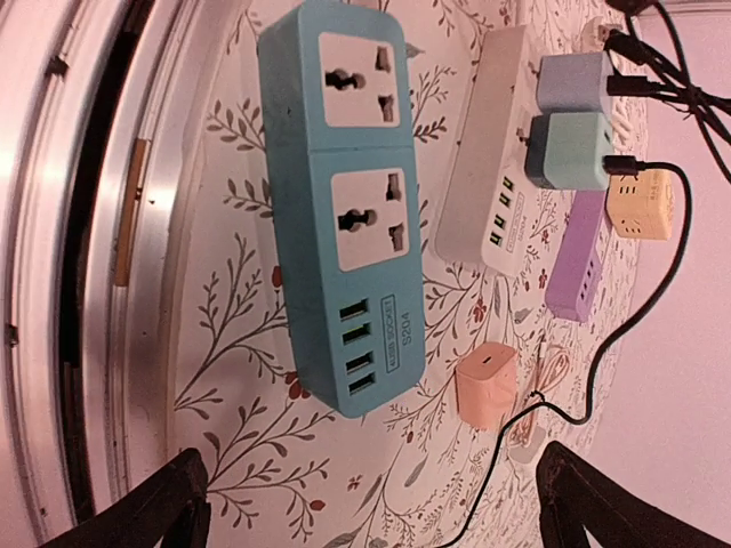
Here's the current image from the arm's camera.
Horizontally, does moving the gripper right lead toward the lavender adapter seen at (577, 271)?
a) Yes
b) No
Answer:
a
which direction does the white power strip seen at (488, 208) have to move sideways to be centered in the pic?
a) right
b) left
Answer:
b
If the white power strip seen at (488, 208) is the reference, is the lavender adapter seen at (577, 271) closer to the camera or farther away?
a) farther
b) closer
Answer:
a
